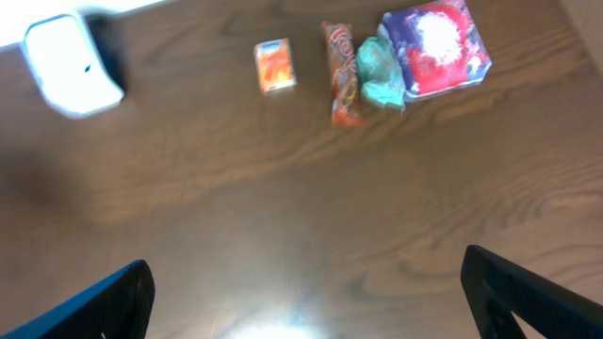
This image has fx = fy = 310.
How far are the tips of the gripper jaws from the orange box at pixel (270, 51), in cm? 44.3 centimetres
